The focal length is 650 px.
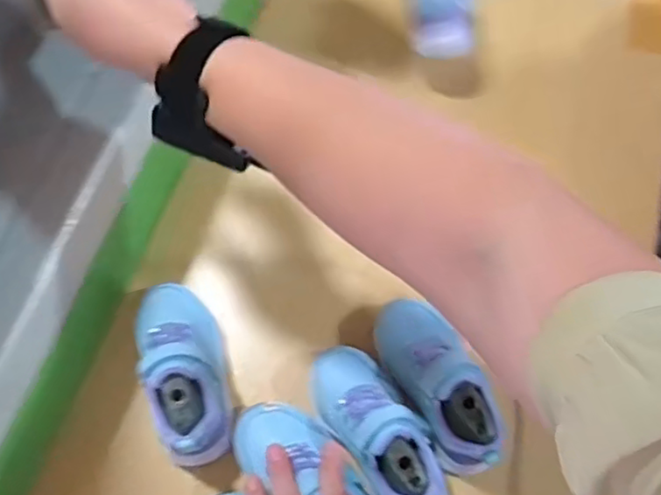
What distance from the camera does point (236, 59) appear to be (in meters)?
0.365

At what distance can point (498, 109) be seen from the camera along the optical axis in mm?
700

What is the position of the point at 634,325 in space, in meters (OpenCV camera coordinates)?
(0.116, 0.030, 0.240)

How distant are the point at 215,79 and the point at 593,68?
1.802ft

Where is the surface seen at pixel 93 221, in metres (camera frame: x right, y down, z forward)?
(-0.186, -0.020, 0.522)

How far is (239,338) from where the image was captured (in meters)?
0.602

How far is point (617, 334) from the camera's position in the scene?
0.243 metres

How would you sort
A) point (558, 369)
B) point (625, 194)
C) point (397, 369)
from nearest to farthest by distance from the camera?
point (558, 369), point (397, 369), point (625, 194)

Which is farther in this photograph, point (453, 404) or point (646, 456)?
point (453, 404)

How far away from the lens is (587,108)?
0.752 m

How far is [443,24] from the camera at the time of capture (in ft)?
2.092

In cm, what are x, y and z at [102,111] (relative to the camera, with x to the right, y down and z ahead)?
(-18.5, -11.1, 53.9)

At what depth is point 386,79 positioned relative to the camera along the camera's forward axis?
71.1 centimetres

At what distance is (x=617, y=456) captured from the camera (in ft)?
0.788

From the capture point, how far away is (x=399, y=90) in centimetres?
71.2

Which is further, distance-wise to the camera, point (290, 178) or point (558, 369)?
point (290, 178)

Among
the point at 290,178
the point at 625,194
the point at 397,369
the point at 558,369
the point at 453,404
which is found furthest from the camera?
the point at 625,194

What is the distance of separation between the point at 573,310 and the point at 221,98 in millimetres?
226

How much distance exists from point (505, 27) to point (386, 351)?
432mm

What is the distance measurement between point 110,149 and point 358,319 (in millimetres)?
255

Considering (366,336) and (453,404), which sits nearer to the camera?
(453,404)

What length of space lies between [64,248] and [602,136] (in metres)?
0.573

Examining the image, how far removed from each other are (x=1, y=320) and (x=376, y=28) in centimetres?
47.7
